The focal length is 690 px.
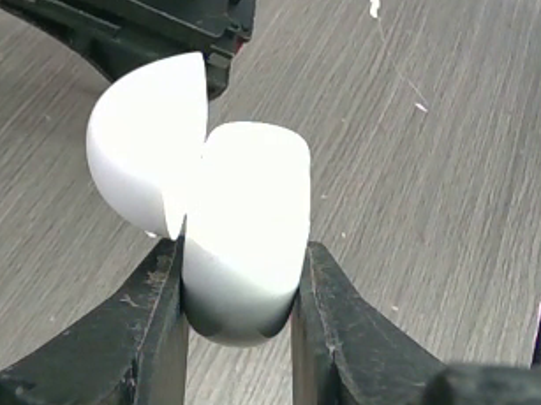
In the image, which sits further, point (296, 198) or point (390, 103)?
point (390, 103)

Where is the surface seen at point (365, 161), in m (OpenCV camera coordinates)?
(0.052, -0.023, 0.382)

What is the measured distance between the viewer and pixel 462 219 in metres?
0.38

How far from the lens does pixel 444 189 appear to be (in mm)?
385

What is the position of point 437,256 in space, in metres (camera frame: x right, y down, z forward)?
(0.085, 0.027, 0.359)

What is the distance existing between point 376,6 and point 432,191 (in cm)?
14.9

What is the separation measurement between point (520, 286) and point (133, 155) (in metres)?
0.30

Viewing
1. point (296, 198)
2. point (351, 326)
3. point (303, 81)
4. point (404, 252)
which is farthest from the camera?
point (303, 81)

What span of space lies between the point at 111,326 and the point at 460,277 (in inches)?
11.27

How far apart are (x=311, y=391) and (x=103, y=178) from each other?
0.155 feet

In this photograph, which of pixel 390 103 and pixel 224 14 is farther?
pixel 390 103

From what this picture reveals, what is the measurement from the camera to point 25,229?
311mm

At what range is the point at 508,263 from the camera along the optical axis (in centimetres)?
36.7

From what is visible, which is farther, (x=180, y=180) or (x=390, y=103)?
(x=390, y=103)

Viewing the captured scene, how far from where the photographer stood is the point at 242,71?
0.40 meters

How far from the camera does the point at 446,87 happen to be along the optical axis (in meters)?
0.43

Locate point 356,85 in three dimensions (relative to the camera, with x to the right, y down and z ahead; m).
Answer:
(0.051, -0.070, 0.413)

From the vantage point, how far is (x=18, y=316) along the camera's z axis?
28.8 centimetres

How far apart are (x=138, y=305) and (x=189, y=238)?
0.01m

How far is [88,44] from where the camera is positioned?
0.28 meters

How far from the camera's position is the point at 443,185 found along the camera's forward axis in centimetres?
38.5

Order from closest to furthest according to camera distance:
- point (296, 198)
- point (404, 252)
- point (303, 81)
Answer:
point (296, 198) < point (404, 252) < point (303, 81)

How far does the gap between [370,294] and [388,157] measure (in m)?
0.09
